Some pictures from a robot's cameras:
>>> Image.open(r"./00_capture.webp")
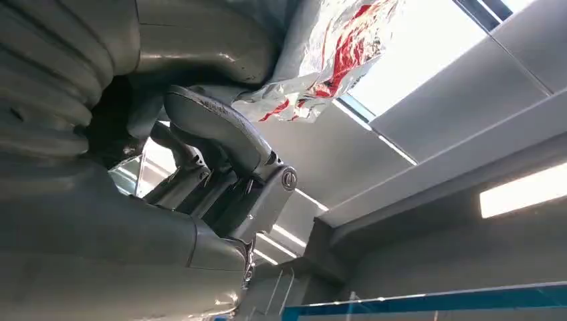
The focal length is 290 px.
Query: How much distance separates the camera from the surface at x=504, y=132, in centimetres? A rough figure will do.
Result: 247 cm
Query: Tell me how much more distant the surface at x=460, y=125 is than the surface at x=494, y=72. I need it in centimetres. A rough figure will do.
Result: 43 cm
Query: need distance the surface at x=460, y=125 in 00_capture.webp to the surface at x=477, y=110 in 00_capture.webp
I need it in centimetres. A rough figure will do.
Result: 21 cm
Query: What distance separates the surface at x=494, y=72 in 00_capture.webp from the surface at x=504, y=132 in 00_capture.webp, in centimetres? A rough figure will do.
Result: 57 cm
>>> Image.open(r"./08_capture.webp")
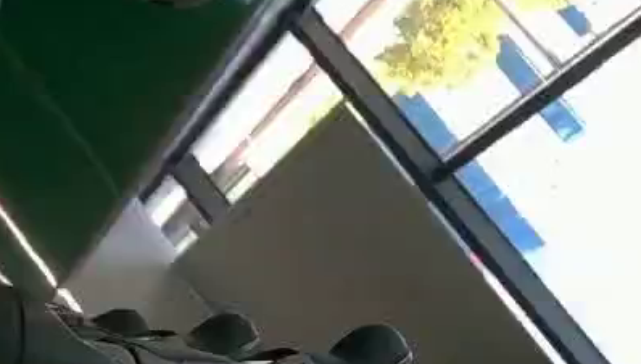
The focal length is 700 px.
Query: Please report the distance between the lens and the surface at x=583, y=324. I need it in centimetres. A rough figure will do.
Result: 317 cm
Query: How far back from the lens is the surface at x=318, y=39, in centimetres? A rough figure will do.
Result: 330 cm
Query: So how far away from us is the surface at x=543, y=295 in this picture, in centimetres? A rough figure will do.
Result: 320 cm
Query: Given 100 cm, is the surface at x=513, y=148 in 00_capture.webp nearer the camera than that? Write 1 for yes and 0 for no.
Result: 0
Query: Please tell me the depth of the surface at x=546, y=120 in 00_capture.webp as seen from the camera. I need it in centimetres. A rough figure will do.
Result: 228 cm
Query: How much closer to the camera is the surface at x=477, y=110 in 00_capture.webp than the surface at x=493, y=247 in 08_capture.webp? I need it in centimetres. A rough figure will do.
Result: 72 cm
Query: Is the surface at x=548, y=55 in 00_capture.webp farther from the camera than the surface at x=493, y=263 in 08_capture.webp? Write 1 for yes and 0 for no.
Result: 0
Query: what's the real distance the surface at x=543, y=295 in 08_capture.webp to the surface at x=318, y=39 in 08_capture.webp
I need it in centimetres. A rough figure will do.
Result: 153 cm
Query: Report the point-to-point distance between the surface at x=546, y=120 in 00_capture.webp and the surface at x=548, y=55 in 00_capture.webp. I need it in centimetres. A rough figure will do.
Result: 54 cm
